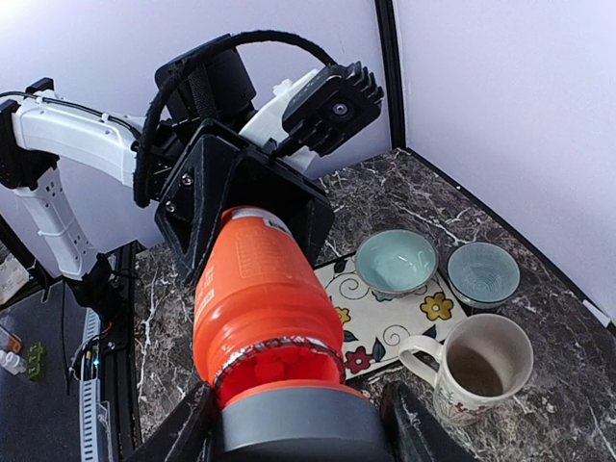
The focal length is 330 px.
Turned upside down by a half turn, would the image show the mug in its right half?
No
With the origin at the mug and x increasing to the left in the image, is the floral tile at column 377, row 322's x coordinate positive or negative?
Positive
